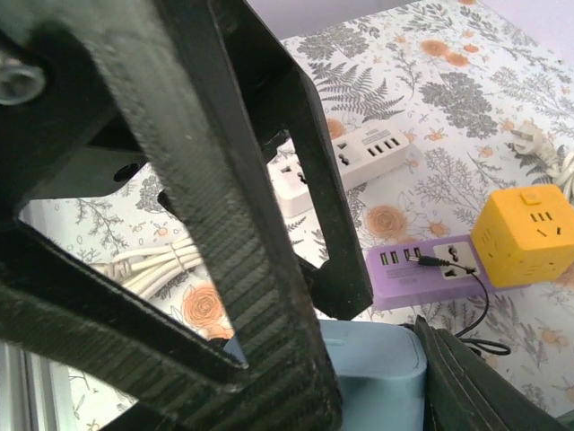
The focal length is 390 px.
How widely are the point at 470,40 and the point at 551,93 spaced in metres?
0.149

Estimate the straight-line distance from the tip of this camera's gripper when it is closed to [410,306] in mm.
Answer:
270

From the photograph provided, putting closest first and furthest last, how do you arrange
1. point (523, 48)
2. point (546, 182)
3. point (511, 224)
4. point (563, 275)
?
point (511, 224)
point (563, 275)
point (546, 182)
point (523, 48)

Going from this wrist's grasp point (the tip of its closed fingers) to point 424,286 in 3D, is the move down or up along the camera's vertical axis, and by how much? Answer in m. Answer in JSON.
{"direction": "down", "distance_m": 0.026}

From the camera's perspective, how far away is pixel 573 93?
48.4cm

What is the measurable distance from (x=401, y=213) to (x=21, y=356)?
0.372 metres

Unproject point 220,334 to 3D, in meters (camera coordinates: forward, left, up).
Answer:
(0.340, 0.057, -0.103)

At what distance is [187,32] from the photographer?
46 millimetres

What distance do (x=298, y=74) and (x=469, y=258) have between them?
0.907 ft

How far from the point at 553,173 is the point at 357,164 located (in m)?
0.221

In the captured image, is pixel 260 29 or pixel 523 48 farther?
pixel 523 48

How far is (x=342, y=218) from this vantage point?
0.384ft

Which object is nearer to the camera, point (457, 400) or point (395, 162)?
point (457, 400)

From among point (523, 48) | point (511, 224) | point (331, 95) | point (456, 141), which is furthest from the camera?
point (523, 48)

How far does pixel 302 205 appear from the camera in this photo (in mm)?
397

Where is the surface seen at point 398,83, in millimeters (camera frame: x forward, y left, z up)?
(515, -153, 181)

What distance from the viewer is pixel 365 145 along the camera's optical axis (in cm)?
41.3

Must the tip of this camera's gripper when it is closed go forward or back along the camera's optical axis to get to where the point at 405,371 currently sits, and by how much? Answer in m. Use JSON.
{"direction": "back", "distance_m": 0.023}

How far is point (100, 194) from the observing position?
0.117m

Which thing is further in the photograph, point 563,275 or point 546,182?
point 546,182

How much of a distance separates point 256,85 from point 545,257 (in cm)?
26.5

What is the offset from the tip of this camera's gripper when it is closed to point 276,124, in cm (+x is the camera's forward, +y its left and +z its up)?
(2.8, 1.3, 6.4)

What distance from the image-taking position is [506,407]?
0.181ft

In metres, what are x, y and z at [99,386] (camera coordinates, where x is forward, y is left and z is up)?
(0.326, 0.153, -0.140)

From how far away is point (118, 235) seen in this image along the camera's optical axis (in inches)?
16.03

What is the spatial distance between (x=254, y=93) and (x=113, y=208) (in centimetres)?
35.1

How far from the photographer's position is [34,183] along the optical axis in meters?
0.065
